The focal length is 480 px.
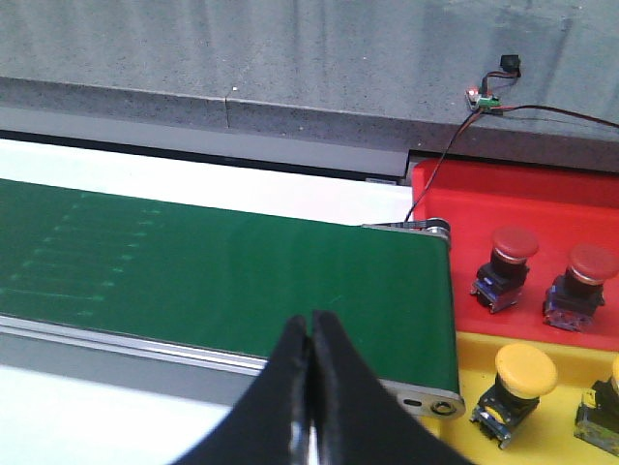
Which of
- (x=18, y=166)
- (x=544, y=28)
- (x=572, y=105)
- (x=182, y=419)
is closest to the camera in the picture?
(x=182, y=419)

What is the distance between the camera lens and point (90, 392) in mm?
378

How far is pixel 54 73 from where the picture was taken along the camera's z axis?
0.595 meters

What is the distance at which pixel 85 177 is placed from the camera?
0.601m

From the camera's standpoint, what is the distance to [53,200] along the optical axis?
448 mm

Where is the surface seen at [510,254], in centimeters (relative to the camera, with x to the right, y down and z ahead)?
(17.2, 2.8, 40.4)

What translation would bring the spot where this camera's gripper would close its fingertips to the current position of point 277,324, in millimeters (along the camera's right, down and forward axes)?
(-24, 42, 229)

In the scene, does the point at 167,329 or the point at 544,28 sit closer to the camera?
the point at 167,329

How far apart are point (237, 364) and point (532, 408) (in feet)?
0.679

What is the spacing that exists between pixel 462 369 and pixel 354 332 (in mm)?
122

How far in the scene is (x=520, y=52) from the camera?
0.693 meters

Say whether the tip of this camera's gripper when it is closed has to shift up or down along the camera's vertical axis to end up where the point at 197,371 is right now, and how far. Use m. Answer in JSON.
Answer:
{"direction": "down", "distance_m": 0.073}

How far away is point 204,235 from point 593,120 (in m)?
0.439

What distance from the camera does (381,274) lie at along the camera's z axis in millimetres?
386

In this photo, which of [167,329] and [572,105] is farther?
[572,105]

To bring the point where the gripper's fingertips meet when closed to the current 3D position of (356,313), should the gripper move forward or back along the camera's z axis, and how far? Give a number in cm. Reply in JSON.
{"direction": "forward", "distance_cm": 23.9}

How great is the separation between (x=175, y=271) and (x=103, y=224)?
93 millimetres

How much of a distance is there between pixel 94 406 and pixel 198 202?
25.7cm

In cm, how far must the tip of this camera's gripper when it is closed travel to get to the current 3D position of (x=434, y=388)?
22.3

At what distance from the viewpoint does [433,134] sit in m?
0.542

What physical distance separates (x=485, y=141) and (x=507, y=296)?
7.35 inches

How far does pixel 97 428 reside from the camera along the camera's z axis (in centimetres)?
35.6

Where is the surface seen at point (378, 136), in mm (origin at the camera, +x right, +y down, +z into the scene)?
(84, -99, 556)

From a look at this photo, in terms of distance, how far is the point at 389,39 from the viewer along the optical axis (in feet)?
2.369

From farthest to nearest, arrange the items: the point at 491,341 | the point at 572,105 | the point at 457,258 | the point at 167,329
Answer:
1. the point at 572,105
2. the point at 457,258
3. the point at 491,341
4. the point at 167,329

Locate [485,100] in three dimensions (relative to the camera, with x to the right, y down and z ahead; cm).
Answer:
(20.2, -13.7, 54.2)
